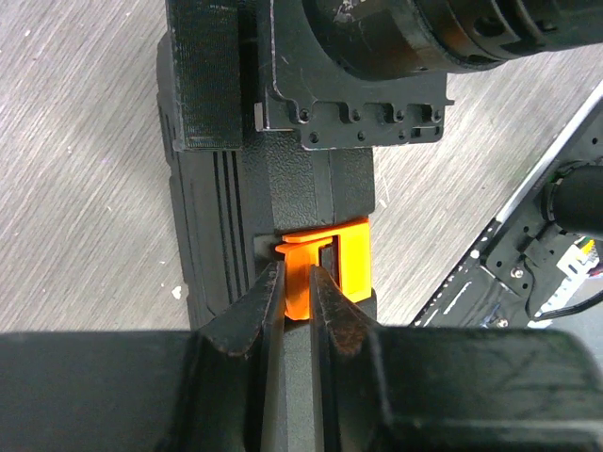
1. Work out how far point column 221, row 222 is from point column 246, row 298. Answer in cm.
About 6.9 cm.
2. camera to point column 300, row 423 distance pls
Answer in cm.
About 17.4 cm.
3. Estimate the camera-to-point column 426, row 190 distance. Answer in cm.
About 32.0 cm.
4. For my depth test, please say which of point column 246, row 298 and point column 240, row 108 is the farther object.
Point column 240, row 108.
